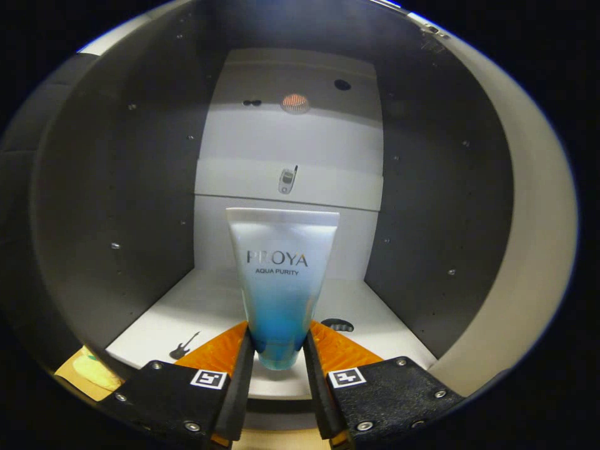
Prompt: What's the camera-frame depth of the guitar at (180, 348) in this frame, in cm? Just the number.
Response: 14.4

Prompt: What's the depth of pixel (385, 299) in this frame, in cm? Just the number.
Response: 29.5

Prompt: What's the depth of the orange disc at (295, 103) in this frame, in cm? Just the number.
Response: 33.5

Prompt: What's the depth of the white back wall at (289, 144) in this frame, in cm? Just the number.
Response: 33.8

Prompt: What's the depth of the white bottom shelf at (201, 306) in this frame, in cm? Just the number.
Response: 23.1

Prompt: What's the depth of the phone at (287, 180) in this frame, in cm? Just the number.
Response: 34.2

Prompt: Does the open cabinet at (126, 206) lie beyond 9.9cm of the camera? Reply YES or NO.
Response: YES

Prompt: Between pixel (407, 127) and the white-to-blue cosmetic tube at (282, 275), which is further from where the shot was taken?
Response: pixel (407, 127)

